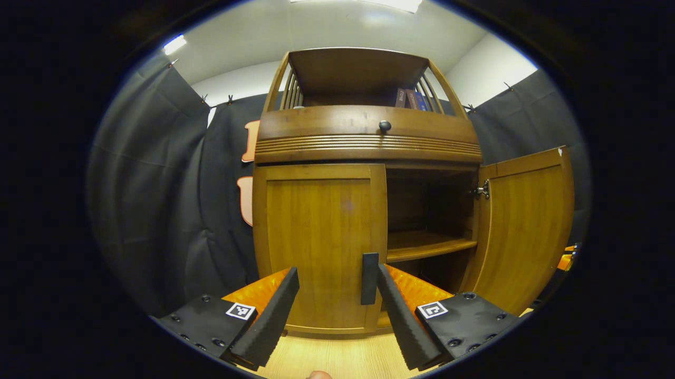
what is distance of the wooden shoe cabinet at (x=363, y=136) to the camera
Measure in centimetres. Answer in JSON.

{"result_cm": 32.4}

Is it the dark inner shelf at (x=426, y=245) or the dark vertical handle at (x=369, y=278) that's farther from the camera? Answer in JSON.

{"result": "dark inner shelf"}

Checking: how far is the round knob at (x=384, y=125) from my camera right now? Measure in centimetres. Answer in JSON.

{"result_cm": 31.1}

